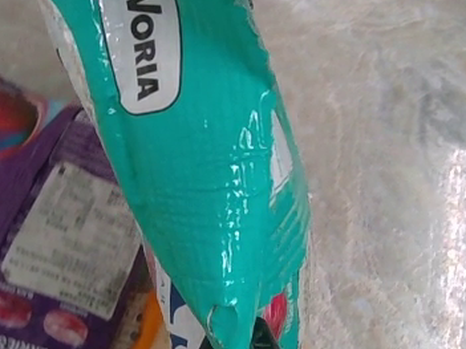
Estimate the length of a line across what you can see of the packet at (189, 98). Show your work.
Actual span: about 2.9 cm
Endpoints: (99, 132), (271, 69)
Span in the image = sqrt((271 - 99)^2 + (132 - 69)^2) = 183 px
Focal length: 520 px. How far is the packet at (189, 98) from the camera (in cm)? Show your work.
Distance from the camera = focal length * actual span / span in the image = 520 * 2.9 / 183 = 8.2 cm
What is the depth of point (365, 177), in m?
0.270
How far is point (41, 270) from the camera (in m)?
0.212
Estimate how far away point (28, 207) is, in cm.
22.3
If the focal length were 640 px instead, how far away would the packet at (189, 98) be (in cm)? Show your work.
Distance from the camera = focal length * actual span / span in the image = 640 * 2.9 / 183 = 10.1 cm
